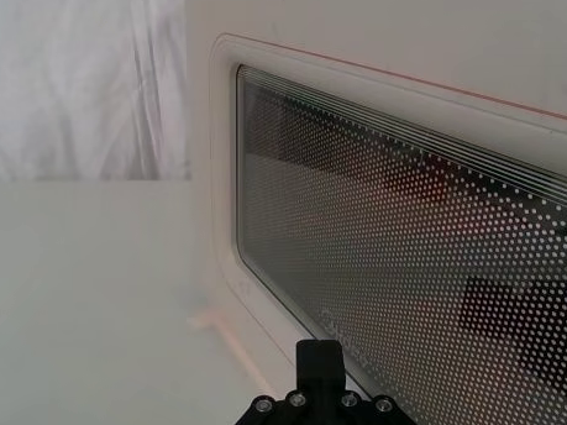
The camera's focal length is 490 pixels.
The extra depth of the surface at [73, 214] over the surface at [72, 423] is 23.4cm.
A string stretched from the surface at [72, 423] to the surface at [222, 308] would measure 11.6cm.
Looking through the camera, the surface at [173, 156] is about 67.0cm away.
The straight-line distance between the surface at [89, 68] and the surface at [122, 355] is 41.7cm.
